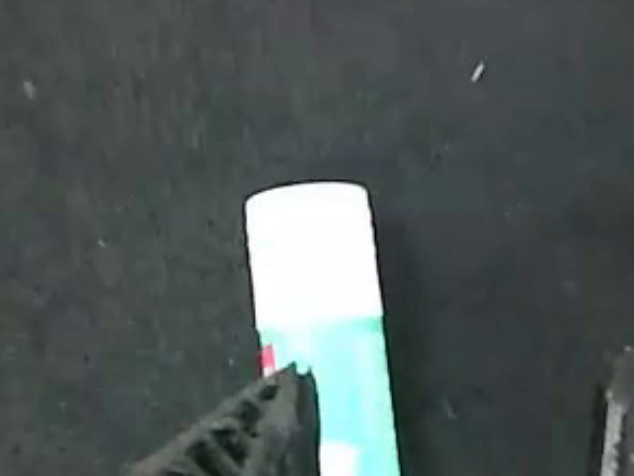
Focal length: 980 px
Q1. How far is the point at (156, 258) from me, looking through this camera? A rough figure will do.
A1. The distance between the lens and the point at (156, 258) is 170 mm.

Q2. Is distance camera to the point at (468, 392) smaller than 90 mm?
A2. nope

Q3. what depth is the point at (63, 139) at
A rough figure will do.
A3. The distance from the camera to the point at (63, 139) is 173 mm.

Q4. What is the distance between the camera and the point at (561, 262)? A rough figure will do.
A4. The point at (561, 262) appears at a camera distance of 172 mm.

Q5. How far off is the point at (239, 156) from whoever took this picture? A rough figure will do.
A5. Along the camera's viewing axis, the point at (239, 156) is 174 mm out.

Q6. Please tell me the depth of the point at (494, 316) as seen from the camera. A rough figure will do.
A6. From where the picture was taken, the point at (494, 316) is about 170 mm away.

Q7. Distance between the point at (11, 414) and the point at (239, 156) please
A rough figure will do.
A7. The 3D distance between the point at (11, 414) and the point at (239, 156) comes to 57 mm.

